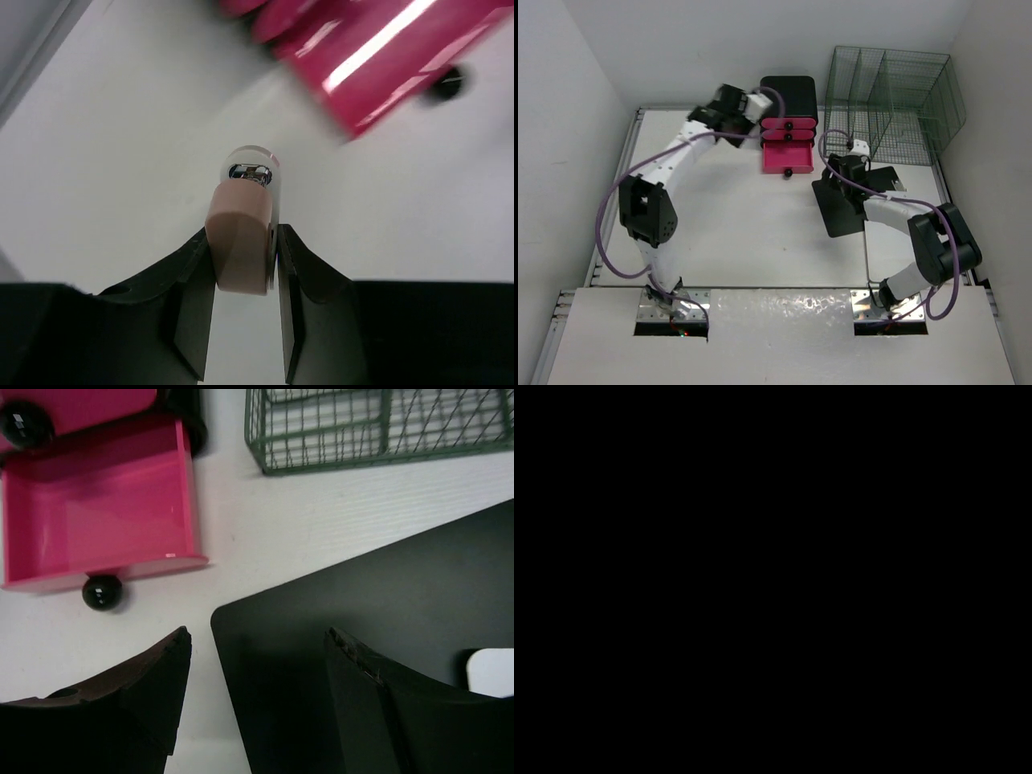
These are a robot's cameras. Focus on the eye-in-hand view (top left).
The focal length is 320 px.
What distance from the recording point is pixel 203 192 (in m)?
0.357

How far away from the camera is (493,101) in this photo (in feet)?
0.875

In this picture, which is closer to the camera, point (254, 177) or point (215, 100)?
point (254, 177)

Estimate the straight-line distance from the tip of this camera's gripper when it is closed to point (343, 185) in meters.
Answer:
0.191

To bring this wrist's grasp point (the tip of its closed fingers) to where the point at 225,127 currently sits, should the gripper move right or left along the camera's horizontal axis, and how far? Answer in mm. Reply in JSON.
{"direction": "left", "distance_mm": 30}

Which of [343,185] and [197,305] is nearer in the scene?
[197,305]

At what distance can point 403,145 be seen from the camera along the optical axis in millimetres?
292

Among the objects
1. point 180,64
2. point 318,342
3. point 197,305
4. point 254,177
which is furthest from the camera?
point 180,64

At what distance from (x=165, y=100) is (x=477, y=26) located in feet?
0.982

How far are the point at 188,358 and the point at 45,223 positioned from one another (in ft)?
1.438

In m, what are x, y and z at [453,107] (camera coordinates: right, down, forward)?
(0.173, -0.079, 0.275)

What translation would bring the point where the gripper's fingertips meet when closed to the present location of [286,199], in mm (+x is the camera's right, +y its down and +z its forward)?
(35, -14, 184)

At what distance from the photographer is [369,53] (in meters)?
0.280

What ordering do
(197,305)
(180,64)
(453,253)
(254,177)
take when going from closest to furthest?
1. (197,305)
2. (254,177)
3. (453,253)
4. (180,64)

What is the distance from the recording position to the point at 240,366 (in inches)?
15.55

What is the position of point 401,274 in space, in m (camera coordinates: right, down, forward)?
(0.145, 0.079, 0.318)

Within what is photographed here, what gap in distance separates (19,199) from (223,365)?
362 mm

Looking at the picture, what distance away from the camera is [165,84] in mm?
342

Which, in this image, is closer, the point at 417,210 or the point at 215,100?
the point at 417,210

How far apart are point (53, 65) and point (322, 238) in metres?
0.378

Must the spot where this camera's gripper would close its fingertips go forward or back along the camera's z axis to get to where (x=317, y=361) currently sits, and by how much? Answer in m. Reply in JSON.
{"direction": "back", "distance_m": 0.083}

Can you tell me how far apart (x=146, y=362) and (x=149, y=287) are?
16mm

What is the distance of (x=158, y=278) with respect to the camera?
83mm

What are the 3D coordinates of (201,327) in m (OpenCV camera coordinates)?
(-0.021, 0.048, 0.113)

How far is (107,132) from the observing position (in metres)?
0.374

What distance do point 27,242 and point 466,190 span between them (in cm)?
55.5

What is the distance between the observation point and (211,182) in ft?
1.153
